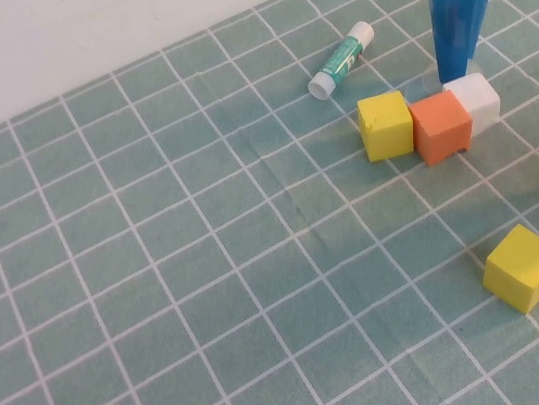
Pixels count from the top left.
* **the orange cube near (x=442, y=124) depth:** 48 cm
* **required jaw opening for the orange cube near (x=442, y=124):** 4 cm
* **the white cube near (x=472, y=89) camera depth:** 51 cm
